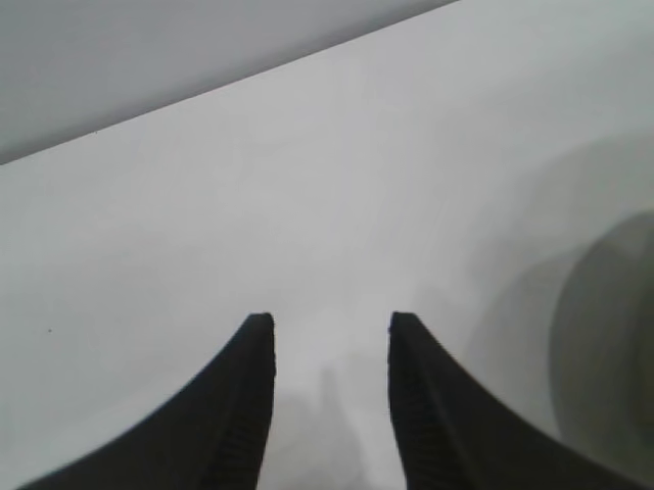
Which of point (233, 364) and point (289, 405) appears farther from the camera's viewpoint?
point (289, 405)

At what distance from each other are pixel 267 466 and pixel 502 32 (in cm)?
31.5

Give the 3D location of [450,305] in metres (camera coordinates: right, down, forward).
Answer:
(0.063, 0.040, 0.286)

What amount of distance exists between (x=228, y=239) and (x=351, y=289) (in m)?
0.07

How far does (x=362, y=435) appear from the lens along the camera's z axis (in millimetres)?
258

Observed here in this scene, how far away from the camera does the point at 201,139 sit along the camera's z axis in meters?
0.33

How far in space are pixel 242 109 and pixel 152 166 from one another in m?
0.07

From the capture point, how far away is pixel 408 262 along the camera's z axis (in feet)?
0.97

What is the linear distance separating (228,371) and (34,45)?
252 mm

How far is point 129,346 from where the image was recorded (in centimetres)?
27.3

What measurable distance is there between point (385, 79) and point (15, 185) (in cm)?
23.5

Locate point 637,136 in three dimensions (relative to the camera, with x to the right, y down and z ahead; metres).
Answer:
(0.191, -0.060, 0.336)

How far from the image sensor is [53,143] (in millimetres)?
333

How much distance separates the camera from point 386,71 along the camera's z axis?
13.90 inches

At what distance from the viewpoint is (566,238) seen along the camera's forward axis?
1.000ft

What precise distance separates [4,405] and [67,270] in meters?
0.07

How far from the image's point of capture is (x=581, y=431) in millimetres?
261

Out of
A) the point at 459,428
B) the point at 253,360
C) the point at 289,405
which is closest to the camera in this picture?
the point at 459,428

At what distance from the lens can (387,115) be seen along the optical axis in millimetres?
338

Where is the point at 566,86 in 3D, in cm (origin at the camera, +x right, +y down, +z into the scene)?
(15.4, -9.6, 35.2)

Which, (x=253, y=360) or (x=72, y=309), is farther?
(x=72, y=309)

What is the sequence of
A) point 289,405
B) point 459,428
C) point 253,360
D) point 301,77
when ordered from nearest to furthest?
point 459,428 < point 253,360 < point 289,405 < point 301,77

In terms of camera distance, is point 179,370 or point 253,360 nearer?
point 253,360
